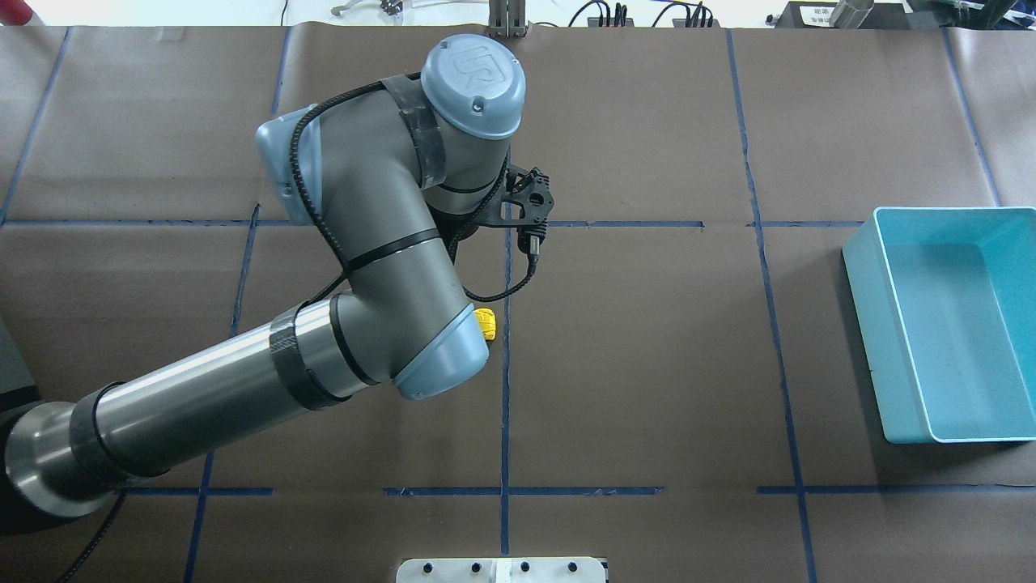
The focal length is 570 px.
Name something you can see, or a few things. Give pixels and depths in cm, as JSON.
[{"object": "red object at corner", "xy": [12, 12], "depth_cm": 114.1}, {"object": "teal plastic bin", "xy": [944, 297], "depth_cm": 85.3}, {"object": "black cables on power strip", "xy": [703, 18], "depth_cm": 113.0}]
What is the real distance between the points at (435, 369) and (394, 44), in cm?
82.4
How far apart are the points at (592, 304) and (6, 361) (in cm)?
65.8
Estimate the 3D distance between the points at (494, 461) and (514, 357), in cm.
14.8
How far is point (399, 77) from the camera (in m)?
1.00
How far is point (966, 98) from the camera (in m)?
0.99
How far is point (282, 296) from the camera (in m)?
0.85
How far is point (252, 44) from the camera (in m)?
1.02
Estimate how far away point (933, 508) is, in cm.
75.6
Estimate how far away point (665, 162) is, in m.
0.94
